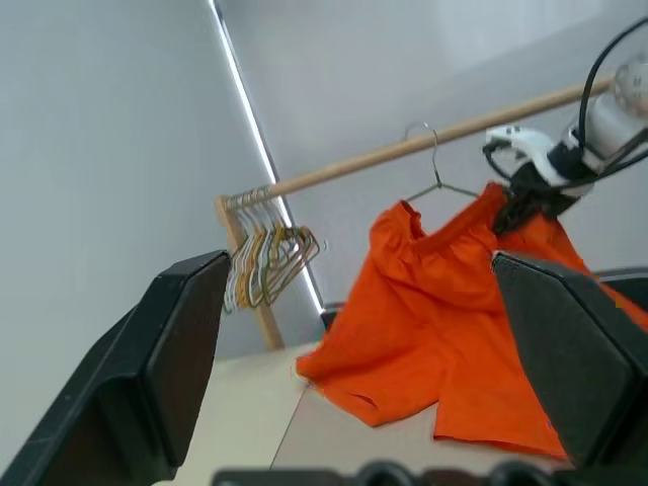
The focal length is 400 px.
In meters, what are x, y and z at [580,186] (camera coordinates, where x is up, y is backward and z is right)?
(0.059, -0.409, 0.266)

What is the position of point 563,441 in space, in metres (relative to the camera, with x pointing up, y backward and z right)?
(-0.038, -0.076, 0.046)

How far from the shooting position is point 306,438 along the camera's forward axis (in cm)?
50.7

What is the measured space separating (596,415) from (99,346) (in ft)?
0.280

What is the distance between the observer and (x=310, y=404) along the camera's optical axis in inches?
22.73

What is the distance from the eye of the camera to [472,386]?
48.2cm

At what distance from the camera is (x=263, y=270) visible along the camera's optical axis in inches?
28.34

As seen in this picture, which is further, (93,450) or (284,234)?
(284,234)

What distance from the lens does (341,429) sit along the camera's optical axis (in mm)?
499

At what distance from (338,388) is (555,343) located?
0.525 meters

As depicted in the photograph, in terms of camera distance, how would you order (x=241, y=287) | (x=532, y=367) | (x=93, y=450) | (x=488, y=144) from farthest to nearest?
(x=241, y=287), (x=488, y=144), (x=532, y=367), (x=93, y=450)

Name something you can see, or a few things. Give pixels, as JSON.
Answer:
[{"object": "wire hanger", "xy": [435, 162]}]

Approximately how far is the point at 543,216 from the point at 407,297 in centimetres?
19.6

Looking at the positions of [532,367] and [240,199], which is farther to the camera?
[240,199]

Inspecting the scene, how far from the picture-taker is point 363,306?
0.555 metres

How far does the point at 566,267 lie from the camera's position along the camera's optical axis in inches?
3.31

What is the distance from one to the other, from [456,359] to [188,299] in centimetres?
50.7

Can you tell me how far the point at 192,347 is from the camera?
0.077m
